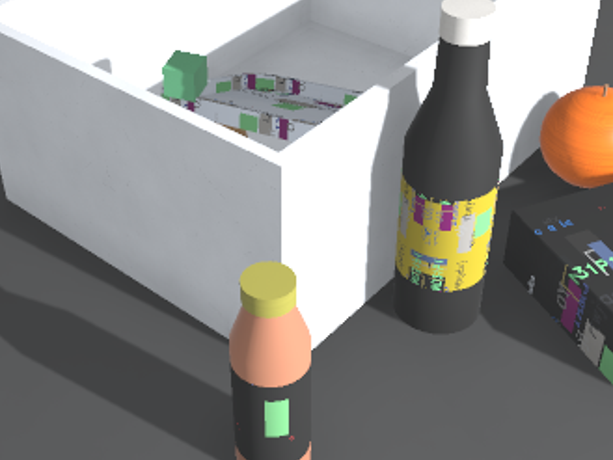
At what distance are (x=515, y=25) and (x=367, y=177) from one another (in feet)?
0.578

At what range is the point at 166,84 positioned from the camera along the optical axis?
0.744 m

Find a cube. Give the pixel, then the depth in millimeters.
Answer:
(185, 75), 732 millimeters

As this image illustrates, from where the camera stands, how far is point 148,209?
67.7cm

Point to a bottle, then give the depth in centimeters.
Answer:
(449, 179), 61.7 centimeters

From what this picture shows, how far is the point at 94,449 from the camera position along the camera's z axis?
62.0 centimetres

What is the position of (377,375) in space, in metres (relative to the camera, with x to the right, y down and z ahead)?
(0.046, 0.095, 0.671)

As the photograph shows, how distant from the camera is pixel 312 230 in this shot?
0.620 metres

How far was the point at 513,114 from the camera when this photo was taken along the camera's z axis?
796 mm

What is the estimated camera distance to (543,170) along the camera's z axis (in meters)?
0.845

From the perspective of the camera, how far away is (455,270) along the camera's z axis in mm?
664

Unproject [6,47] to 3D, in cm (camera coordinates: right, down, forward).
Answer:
(-21.2, -12.9, 69.1)

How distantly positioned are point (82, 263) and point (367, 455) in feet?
0.880

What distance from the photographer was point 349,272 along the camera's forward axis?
0.685m

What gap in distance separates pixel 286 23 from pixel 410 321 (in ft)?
1.378
